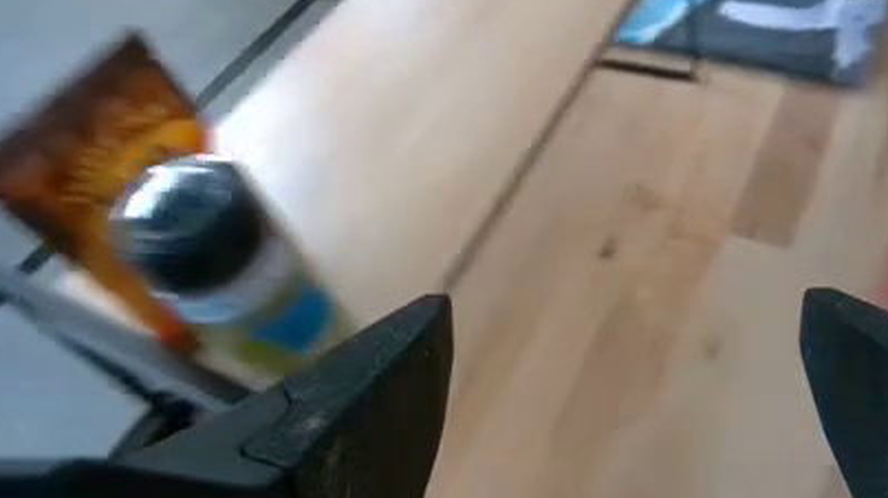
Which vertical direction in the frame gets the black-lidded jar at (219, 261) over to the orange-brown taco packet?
up
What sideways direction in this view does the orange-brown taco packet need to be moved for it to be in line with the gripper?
right
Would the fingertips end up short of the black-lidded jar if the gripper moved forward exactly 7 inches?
no
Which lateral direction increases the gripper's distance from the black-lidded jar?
right
